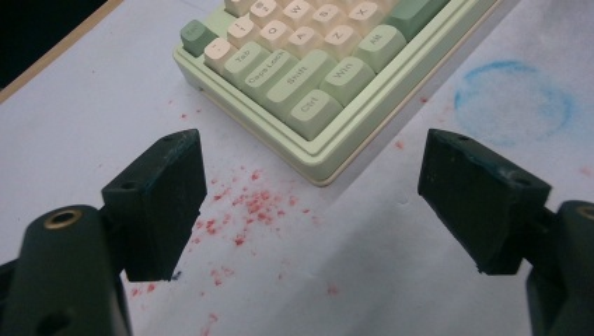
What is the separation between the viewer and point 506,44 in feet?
0.785

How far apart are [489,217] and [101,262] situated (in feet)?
0.299

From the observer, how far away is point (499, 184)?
0.249 ft

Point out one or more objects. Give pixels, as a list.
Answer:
- faint blue ring (512, 102)

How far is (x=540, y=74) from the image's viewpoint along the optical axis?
0.219 meters

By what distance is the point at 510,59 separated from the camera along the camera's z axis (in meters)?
0.232

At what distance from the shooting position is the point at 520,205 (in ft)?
0.238

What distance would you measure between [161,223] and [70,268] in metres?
0.024

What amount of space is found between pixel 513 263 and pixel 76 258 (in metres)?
0.102

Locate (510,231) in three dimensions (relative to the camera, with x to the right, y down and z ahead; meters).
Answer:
(0.053, 0.016, 0.075)

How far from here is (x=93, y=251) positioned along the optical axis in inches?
2.37

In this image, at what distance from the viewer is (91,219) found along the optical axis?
69 mm

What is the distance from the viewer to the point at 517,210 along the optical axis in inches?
2.88

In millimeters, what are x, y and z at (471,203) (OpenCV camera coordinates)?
(50, 10, 86)
